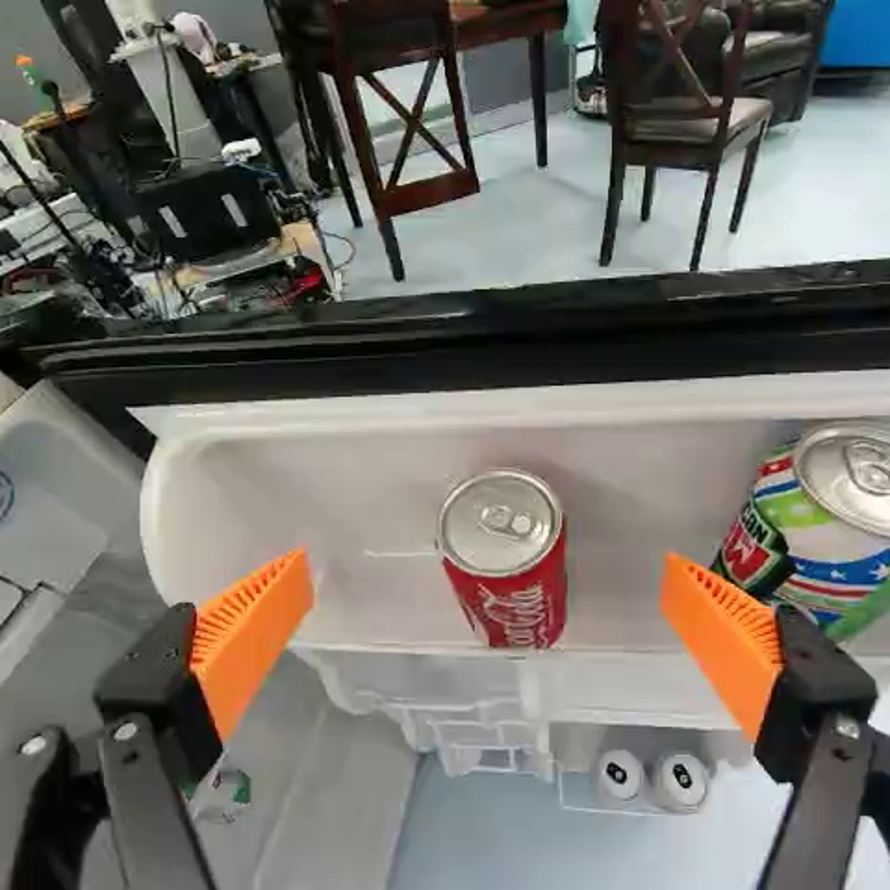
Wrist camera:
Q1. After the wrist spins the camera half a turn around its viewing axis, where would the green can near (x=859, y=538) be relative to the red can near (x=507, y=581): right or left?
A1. left

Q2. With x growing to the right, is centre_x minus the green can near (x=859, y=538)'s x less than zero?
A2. yes

